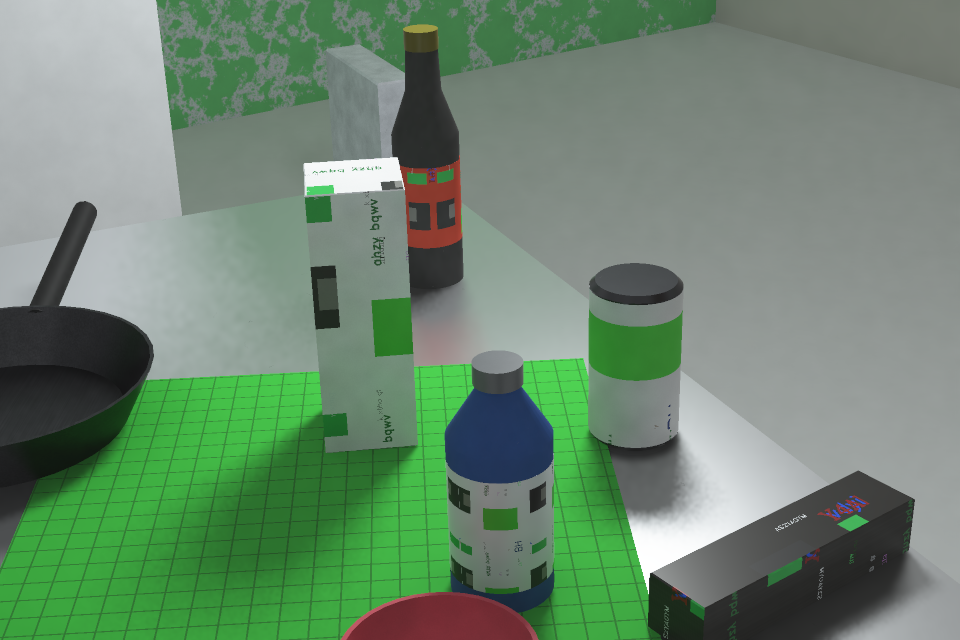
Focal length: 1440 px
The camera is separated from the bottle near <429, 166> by 125.6 centimetres.
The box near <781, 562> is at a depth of 83.8 centimetres.
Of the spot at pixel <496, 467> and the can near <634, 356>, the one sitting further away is the can near <634, 356>.
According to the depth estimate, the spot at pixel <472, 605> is 82.7 centimetres from the camera.
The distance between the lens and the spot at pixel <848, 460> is 241.4 centimetres.
